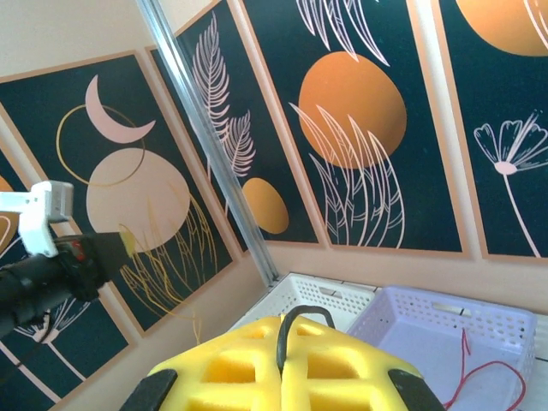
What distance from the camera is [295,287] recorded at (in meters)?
0.86

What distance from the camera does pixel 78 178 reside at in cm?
73.1

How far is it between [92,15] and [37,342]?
714 mm

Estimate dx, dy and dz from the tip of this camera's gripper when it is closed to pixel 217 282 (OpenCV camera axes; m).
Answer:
(-0.162, 0.178, 0.878)

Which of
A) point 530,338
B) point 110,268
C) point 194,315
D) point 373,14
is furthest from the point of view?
point 194,315

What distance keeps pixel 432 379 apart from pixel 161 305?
62.5 cm

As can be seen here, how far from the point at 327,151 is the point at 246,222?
0.39 metres

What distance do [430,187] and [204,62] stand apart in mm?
602

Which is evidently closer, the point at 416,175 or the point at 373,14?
the point at 373,14

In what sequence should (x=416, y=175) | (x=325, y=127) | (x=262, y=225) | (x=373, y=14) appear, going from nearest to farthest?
(x=373, y=14), (x=416, y=175), (x=325, y=127), (x=262, y=225)

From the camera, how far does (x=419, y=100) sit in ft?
1.82

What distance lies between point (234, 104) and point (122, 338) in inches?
24.48

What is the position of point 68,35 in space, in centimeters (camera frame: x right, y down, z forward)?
(-44.4, -37.4, 72.2)

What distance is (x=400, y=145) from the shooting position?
0.61 m

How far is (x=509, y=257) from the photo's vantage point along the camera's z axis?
22.94 inches

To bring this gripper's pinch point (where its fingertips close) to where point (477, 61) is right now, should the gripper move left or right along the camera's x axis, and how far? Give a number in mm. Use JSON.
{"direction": "right", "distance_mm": 288}

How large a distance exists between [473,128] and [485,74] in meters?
0.08

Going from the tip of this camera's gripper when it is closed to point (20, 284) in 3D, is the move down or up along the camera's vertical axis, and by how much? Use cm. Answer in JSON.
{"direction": "down", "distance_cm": 3.6}

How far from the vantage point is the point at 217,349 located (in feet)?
0.24

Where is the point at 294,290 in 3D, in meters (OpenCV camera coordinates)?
(0.055, 0.210, 0.873)

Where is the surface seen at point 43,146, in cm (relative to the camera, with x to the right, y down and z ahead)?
(-47.3, -12.8, 68.7)

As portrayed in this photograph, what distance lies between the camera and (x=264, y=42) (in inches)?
27.29

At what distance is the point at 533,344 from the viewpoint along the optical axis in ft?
1.62

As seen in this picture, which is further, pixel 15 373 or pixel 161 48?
pixel 161 48

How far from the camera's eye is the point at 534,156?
1.605ft

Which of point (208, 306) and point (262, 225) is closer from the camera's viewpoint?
point (208, 306)

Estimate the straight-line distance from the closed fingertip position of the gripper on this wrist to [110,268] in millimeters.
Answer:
349
